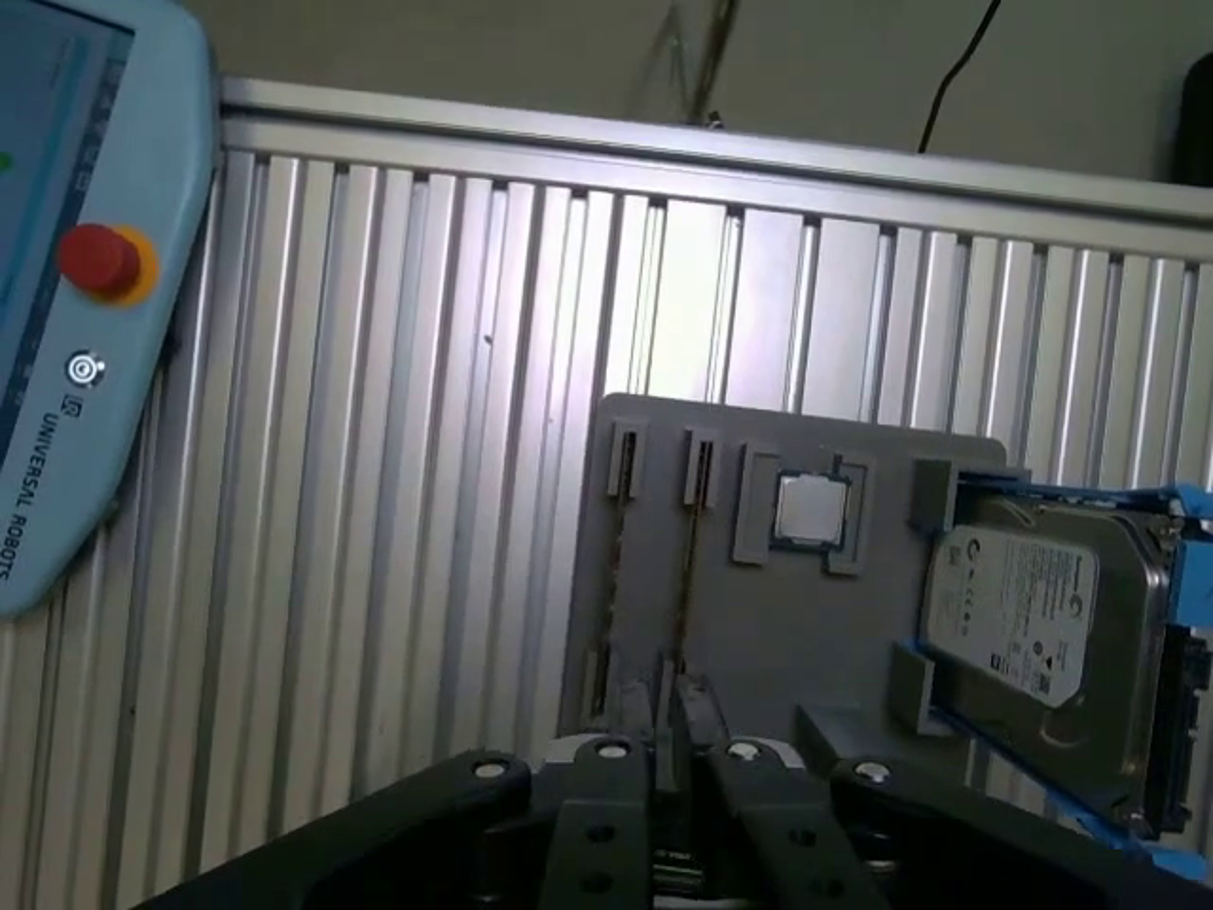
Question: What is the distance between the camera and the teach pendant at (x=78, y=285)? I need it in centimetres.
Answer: 31.7 centimetres

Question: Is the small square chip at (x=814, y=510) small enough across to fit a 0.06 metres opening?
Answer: yes

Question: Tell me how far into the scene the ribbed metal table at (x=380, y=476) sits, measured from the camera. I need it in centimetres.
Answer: 37.3 centimetres

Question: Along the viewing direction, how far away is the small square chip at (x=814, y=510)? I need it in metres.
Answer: 0.358 metres

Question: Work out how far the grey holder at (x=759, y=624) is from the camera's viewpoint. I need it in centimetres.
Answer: 37.0 centimetres

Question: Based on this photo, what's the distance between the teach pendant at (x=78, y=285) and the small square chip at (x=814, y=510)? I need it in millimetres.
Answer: 343 millimetres

